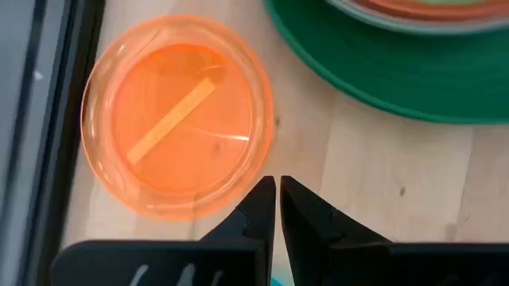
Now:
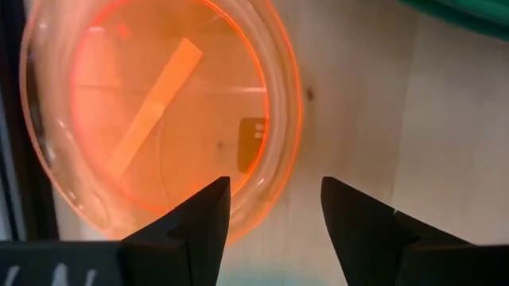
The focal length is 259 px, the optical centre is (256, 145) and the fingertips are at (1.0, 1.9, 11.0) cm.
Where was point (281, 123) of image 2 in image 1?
[257, 137]
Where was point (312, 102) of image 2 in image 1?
[278, 127]
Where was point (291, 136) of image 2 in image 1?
[262, 146]
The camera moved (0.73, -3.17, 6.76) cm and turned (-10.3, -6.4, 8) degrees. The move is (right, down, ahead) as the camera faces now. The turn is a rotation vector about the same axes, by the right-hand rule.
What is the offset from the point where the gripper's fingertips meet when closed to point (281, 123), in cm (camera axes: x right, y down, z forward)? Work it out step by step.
Match in image 1: (257, 137)
Lens distortion: small
With the camera's turn undone = (257, 137) rotated by (10.3, 6.4, -8) degrees = (282, 87)
Disparity in y = 87 − 123 = -36 px
Pixels from centre = 87 − 145 = -58 px
Depth = (focal length × move down − pixels from centre × move ahead) / disparity = (259 × (-3.17) − (-58) × 6.76) / (-36) = (-821.03 − (-392.08)) / (-36) = -428.95 / (-36) = 11.9 cm
Right of the camera = (x − centre x) × depth / focal length = (281 − 256) × 11.9 / 259 = 1.1 cm
Down from the camera = (y − centre y) × depth / focal length = (123 − 145) × 11.9 / 259 = -1.0 cm
From the fingertips = (right, down, depth) − fingertips = (1.1, -1.0, 11.9) − (1.0, 1.9, 11.0) = (0.1, -2.9, 0.9) cm
If I closed now, would that point be between the fingertips? no
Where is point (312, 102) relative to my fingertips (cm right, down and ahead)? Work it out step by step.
Match in image 1: (278, 127)
Lens distortion: small
With the camera's turn undone = (278, 127) rotated by (10.3, 6.4, -8) degrees = (302, 73)
Disparity in y = 73 − 102 = -29 px
Pixels from centre = 73 − 145 = -72 px
Depth = (focal length × move down − pixels from centre × move ahead) / disparity = (259 × (-3.17) − (-72) × 6.76) / (-29) = (-821.03 − (-486.72)) / (-29) = -334.31 / (-29) = 11.5 cm
Right of the camera = (x − centre x) × depth / focal length = (312 − 256) × 11.5 / 259 = 2.5 cm
Down from the camera = (y − centre y) × depth / focal length = (102 − 145) × 11.5 / 259 = -1.9 cm
From the fingertips = (right, down, depth) − fingertips = (2.5, -1.9, 11.5) − (1.0, 1.9, 11.0) = (1.5, -3.8, 0.5) cm
If I closed now, would that point be between the fingertips? no
